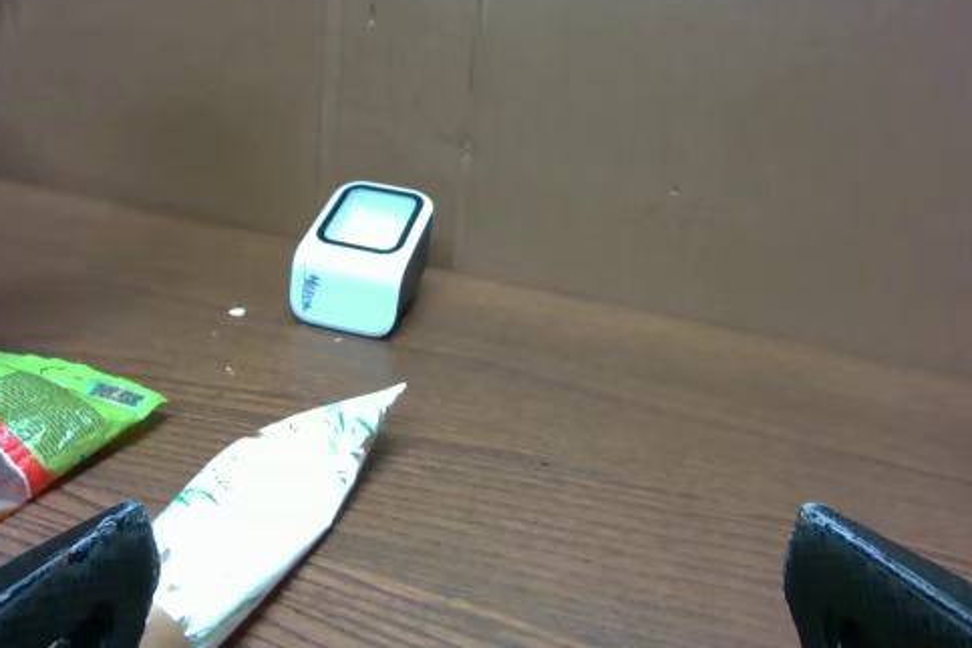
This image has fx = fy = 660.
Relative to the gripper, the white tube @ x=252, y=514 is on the left.
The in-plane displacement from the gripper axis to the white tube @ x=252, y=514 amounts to 0.098 m left and 0.139 m down.
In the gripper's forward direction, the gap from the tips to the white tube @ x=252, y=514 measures 0.154 m.
